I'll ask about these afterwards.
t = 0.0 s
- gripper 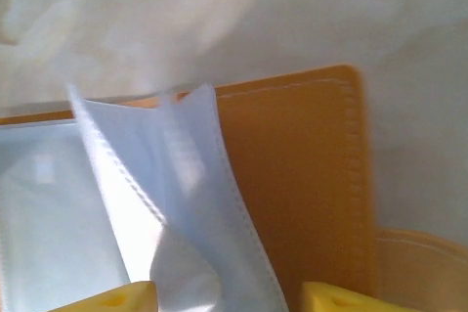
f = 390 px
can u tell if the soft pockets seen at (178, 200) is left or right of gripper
Left.
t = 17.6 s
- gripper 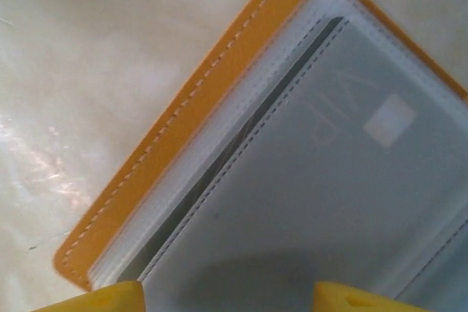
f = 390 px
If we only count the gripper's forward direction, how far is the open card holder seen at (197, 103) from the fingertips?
0.9 inches.
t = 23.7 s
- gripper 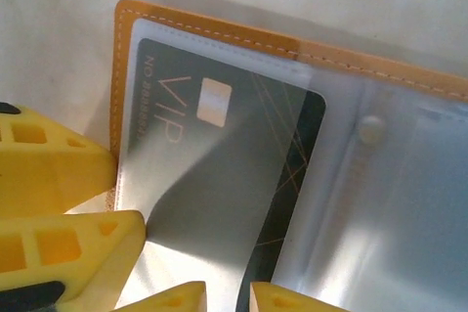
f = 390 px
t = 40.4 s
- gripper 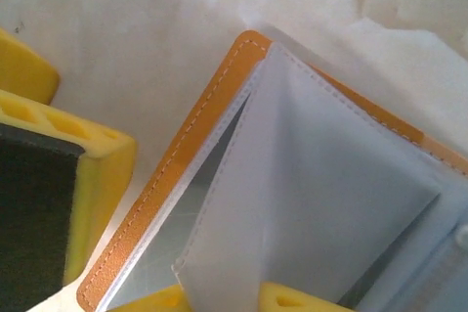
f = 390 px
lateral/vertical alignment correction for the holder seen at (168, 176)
Left by 0.7 inches, up by 0.5 inches.
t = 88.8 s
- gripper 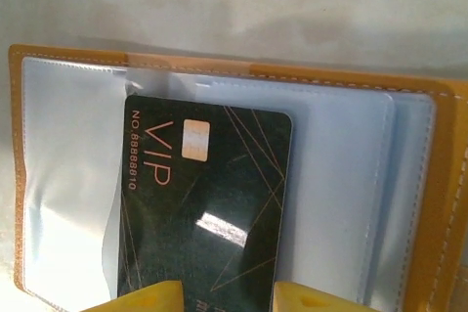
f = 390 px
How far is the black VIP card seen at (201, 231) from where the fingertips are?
0.9 inches.
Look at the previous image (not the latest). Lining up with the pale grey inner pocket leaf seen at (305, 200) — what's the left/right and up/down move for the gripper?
Right by 0.8 inches, up by 0.8 inches.
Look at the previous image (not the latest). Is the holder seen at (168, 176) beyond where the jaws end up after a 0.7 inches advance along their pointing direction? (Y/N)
Y.
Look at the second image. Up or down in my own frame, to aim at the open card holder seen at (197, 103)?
Up.
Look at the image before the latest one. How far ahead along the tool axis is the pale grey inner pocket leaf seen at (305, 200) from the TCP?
0.6 inches.
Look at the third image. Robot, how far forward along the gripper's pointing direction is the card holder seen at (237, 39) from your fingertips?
1.3 inches.
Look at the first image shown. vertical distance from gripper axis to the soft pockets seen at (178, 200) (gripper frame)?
Up by 0.4 inches.
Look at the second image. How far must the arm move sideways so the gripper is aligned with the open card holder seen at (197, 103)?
Left by 0.3 inches.
